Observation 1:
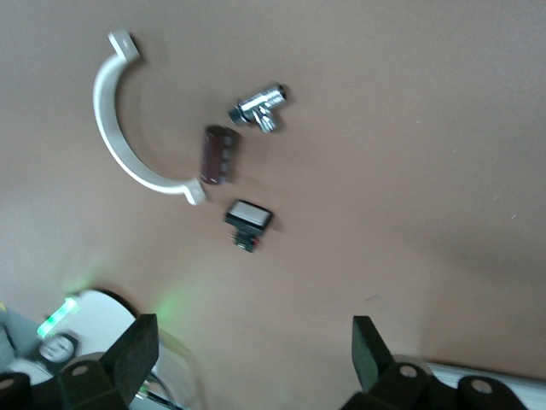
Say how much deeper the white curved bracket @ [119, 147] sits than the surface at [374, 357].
12 inches
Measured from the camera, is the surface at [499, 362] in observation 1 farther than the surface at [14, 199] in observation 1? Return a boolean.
false
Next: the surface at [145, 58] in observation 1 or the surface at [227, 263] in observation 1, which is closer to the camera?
the surface at [145, 58] in observation 1
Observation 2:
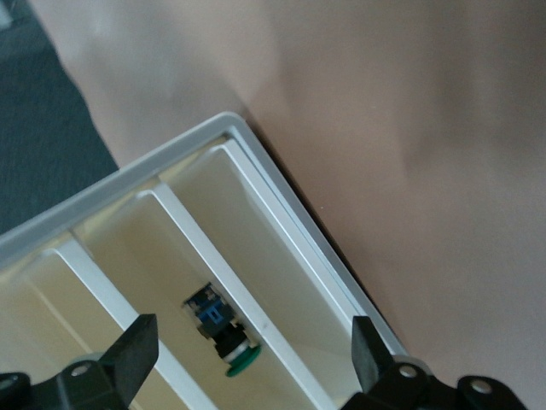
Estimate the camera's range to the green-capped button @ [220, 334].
11 inches
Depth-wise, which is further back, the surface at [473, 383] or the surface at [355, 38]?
the surface at [355, 38]
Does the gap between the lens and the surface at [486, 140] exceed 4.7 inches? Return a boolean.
true
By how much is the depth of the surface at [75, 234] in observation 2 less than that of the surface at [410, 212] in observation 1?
5 inches
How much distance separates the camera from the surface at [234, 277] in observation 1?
18 inches
